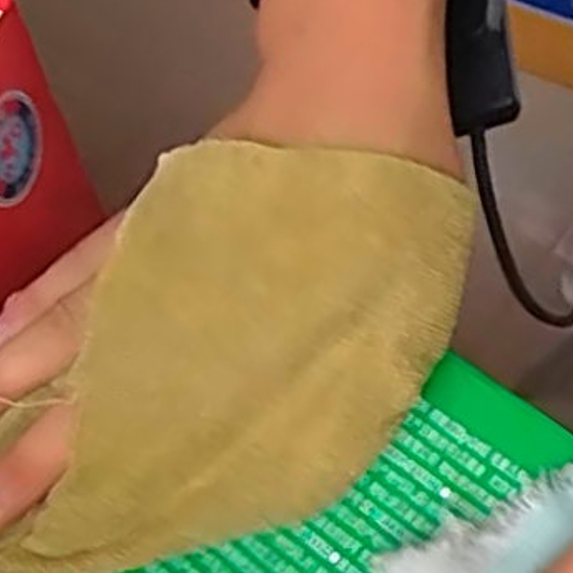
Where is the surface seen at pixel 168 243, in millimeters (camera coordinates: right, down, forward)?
(-33, -12, 295)

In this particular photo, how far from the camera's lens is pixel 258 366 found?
0.912 ft

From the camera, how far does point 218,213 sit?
0.29 metres

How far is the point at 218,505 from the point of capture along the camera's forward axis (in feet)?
0.91

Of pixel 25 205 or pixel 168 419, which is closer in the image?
pixel 168 419

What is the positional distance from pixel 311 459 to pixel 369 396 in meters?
0.02

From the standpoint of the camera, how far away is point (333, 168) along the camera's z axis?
279 millimetres

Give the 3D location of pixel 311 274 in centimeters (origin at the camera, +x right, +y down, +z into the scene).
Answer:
(0.7, -0.3, 27.7)

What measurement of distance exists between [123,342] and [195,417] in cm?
2.9

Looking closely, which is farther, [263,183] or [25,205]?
[25,205]

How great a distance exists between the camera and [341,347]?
0.28m

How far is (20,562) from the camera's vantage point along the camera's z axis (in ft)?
0.91

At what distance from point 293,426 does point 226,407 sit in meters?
0.02

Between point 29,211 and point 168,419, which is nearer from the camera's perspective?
point 168,419

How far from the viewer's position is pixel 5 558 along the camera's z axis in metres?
0.28

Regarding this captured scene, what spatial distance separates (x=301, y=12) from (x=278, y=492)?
135mm

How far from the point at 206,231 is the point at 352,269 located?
0.142 ft

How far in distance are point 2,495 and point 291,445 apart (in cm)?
7.7

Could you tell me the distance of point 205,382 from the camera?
0.28 m

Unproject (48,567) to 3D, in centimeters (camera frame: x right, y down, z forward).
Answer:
(-6.3, 7.5, 27.9)

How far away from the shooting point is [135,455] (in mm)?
275
